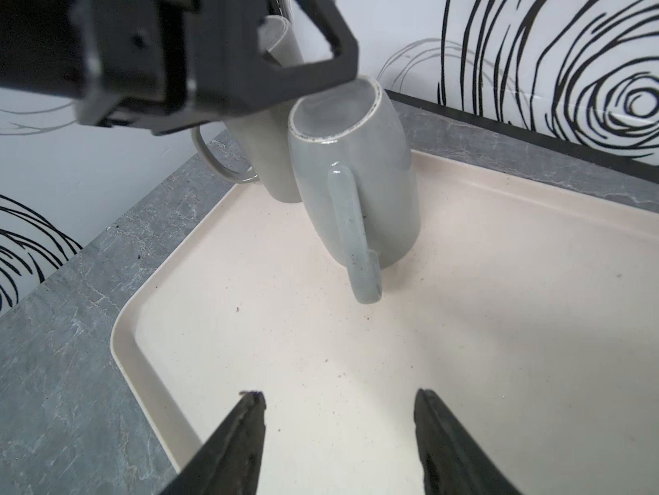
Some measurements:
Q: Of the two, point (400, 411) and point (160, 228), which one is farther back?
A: point (160, 228)
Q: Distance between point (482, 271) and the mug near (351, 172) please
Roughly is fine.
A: 4 in
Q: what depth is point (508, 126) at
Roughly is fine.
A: 10 in
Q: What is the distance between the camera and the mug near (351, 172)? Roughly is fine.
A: 6 in
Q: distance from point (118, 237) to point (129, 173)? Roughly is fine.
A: 4 in
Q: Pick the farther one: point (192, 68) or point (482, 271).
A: point (482, 271)
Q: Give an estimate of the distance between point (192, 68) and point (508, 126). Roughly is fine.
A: 11 in
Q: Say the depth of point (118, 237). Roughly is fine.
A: 13 in
